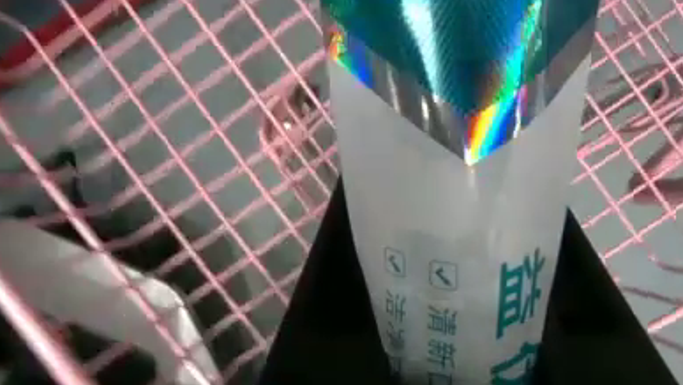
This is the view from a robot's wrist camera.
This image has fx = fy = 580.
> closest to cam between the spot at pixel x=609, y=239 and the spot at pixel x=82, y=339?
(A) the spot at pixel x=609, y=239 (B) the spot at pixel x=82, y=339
(B) the spot at pixel x=82, y=339
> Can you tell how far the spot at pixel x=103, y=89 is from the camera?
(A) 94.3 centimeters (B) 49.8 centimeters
(A) 94.3 centimeters
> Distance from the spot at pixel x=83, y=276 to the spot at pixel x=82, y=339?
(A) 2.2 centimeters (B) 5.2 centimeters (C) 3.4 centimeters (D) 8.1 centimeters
(D) 8.1 centimeters
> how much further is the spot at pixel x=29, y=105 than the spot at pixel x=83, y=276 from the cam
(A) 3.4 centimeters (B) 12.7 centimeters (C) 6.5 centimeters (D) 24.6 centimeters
(D) 24.6 centimeters
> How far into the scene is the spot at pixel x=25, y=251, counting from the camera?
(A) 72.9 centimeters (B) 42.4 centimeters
(A) 72.9 centimeters
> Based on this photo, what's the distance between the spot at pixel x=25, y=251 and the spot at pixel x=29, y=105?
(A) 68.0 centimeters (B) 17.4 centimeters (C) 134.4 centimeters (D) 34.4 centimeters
(D) 34.4 centimeters
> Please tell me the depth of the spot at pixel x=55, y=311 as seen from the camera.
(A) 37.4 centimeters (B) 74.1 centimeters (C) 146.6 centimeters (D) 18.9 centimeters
(B) 74.1 centimeters
